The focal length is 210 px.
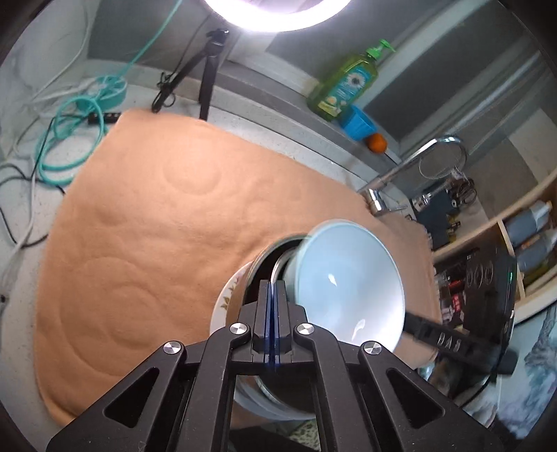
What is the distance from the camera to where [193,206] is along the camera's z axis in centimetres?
24.6

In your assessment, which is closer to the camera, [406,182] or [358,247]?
[358,247]

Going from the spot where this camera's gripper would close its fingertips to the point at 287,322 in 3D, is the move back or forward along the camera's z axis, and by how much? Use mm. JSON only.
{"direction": "back", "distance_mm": 48}

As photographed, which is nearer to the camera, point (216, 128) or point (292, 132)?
point (216, 128)

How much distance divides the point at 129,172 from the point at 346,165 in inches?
22.23

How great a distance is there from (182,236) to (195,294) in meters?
0.066

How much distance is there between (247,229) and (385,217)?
1.372ft

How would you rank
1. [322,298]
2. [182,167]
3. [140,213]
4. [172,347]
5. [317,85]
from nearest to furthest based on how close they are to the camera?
1. [172,347]
2. [322,298]
3. [140,213]
4. [182,167]
5. [317,85]

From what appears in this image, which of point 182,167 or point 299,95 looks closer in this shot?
point 182,167

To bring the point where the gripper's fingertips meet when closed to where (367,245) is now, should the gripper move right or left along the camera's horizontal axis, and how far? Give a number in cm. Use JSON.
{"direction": "right", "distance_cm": 7.7}

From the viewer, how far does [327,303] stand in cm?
15.6

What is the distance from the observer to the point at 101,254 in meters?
0.163

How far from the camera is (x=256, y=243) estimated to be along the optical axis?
271mm

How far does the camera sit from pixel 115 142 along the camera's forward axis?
0.211 metres

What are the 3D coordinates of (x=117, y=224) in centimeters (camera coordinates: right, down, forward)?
(-16.9, -0.7, 18.4)

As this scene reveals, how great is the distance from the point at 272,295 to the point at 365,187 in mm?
476

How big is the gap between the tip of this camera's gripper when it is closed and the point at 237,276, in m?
0.095

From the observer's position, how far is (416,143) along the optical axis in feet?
2.243

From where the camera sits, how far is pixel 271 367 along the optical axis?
0.218ft

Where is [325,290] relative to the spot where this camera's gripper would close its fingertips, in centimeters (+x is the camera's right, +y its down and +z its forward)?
(3.9, 1.2, 2.7)

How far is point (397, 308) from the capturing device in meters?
0.148

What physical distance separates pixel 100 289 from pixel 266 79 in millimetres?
556

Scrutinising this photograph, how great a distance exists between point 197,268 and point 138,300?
2.94 inches

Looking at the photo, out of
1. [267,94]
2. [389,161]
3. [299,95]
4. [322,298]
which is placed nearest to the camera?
[322,298]

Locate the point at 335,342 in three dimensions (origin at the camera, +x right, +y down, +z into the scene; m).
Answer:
(0.022, 0.041, 0.069)

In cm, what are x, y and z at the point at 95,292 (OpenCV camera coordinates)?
(-17.3, 6.0, 14.5)

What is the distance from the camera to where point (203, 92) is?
0.283 metres
